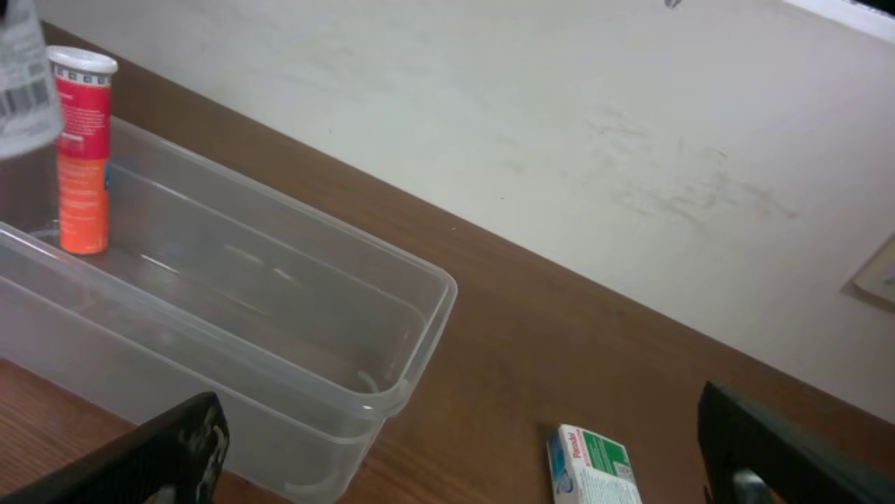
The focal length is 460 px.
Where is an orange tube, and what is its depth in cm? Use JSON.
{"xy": [86, 69], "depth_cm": 27.1}
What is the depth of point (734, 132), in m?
0.526
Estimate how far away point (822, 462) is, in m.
0.062
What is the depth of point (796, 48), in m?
0.484
